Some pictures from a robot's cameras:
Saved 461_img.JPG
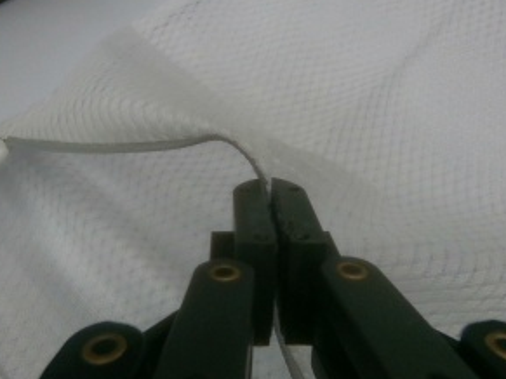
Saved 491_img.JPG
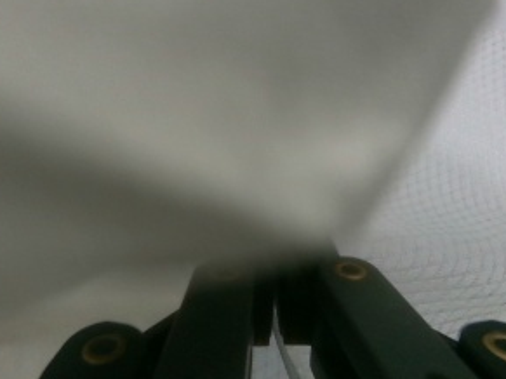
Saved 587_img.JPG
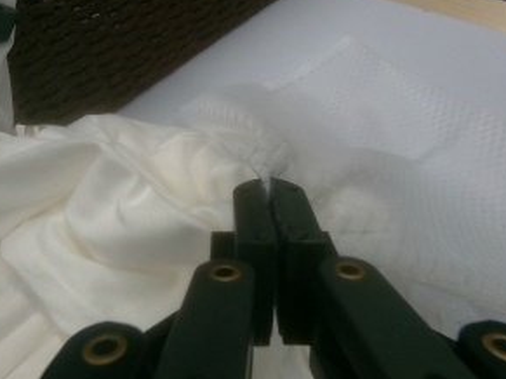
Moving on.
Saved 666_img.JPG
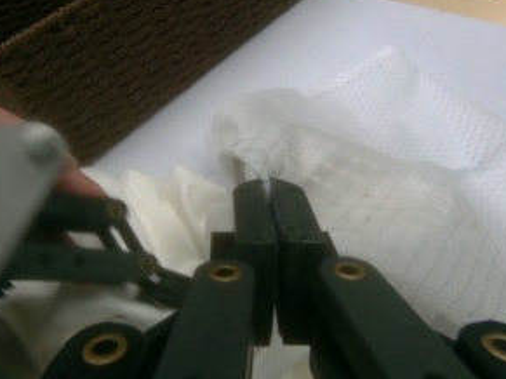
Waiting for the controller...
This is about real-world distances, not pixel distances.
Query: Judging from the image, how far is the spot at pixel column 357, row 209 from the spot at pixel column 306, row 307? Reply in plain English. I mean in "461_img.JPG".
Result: It's about 12.9 cm.
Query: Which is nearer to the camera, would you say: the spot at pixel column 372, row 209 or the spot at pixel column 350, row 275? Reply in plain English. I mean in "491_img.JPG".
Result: The spot at pixel column 350, row 275, by the look of it.
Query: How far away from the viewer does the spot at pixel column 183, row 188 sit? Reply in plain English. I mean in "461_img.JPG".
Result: 19.9 cm or so.
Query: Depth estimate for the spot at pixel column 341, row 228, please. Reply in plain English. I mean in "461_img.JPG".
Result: 19.6 cm, roughly.
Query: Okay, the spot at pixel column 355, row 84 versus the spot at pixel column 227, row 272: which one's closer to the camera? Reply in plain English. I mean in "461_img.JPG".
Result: It's the spot at pixel column 227, row 272.
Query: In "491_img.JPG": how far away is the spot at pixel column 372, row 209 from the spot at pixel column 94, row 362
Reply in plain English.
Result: ~18.3 cm
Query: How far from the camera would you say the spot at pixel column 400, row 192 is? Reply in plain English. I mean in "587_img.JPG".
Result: The camera is 26.1 cm from the spot at pixel column 400, row 192.
